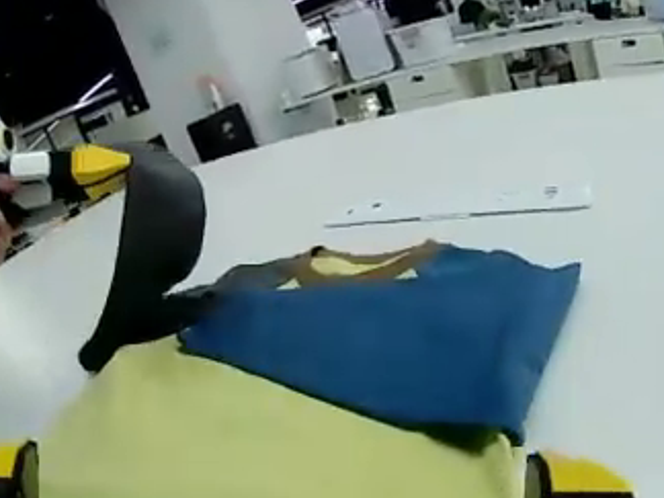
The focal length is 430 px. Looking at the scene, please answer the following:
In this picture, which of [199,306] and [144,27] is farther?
[144,27]

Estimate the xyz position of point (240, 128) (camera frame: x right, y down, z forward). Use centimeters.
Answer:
(-58.6, -79.9, 272.5)

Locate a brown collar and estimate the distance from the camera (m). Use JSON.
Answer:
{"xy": [355, 265], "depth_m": 0.377}

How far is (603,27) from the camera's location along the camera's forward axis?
1.900 m

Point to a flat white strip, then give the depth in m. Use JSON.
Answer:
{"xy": [458, 212], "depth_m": 0.413}

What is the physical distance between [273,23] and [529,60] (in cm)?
292.9

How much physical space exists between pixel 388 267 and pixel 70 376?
327 mm

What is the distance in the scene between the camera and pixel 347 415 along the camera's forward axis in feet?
0.736

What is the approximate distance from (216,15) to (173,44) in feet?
1.422

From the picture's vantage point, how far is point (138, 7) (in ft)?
8.744

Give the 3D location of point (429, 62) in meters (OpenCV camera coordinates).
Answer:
(0.551, -1.004, 2.162)

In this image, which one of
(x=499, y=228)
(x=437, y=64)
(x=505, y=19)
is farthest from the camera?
(x=505, y=19)

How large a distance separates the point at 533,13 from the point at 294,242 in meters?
5.806

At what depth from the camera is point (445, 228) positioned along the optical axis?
1.304ft

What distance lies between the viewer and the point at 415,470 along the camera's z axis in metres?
0.180

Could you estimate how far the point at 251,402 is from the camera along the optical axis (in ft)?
0.846

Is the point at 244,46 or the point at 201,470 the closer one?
the point at 201,470

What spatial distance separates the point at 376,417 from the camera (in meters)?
0.215

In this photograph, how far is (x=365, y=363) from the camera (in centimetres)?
25.4
